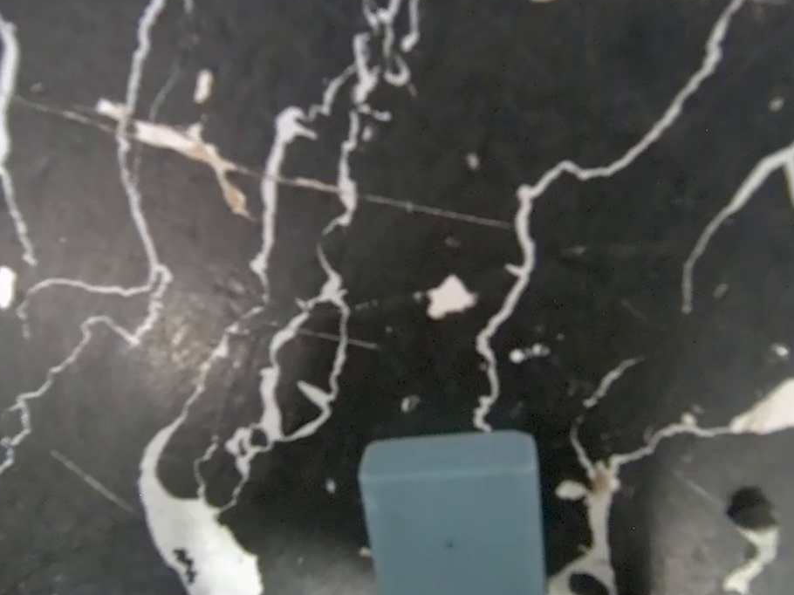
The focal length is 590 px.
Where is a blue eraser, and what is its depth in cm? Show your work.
Pixel: (453, 510)
Edges: (379, 591), (545, 580)
Size in pixels = √((545 - 379)² + (591 - 580)²) = 166 px
True size ≈ 2.4 cm
Distance from the camera = focal length × true size / size in pixels = 590 × 2.4 / 166 = 8.5 cm
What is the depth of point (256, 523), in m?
0.10
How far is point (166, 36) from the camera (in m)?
0.07
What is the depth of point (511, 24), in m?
0.07
